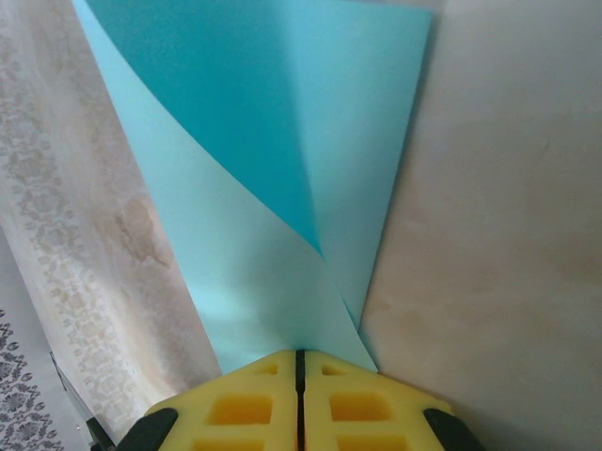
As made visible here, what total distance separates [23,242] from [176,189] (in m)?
0.439

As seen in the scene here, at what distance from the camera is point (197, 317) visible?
0.443ft

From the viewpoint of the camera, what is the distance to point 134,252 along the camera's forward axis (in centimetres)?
16.0

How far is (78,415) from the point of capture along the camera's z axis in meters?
0.623

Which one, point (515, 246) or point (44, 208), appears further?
point (44, 208)

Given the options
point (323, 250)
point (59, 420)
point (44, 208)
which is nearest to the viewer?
point (323, 250)

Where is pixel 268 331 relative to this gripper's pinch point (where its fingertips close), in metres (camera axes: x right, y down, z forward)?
(-0.009, -0.009, 0.002)

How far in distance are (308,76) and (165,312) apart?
127mm

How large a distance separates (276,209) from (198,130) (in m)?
0.023

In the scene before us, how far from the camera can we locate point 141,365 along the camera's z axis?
0.708 ft

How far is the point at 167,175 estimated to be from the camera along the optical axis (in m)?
0.088

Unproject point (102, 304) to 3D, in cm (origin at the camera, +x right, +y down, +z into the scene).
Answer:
(-12.8, 4.9, 23.6)

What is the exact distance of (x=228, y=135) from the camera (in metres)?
0.075

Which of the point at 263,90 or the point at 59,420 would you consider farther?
the point at 59,420

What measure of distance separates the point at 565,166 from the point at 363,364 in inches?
2.13

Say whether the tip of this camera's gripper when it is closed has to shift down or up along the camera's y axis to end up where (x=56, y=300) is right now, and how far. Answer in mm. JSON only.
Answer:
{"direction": "down", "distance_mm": 38}

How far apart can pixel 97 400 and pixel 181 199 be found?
0.423m

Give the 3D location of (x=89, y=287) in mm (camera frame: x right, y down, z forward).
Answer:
(-142, 39, 247)

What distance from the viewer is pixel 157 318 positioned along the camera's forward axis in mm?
166

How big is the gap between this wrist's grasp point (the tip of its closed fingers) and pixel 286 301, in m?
0.020

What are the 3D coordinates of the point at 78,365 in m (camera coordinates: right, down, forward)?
(-0.260, 0.160, 0.428)

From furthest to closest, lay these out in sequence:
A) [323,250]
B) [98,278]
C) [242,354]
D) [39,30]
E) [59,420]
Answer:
[59,420] > [98,278] > [39,30] > [242,354] > [323,250]

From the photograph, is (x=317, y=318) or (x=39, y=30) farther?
(x=39, y=30)

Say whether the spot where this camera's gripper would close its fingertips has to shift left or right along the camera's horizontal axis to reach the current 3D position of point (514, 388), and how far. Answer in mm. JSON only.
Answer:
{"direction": "right", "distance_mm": 33}

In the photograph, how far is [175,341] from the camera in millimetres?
160

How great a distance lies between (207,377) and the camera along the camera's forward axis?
0.482 feet
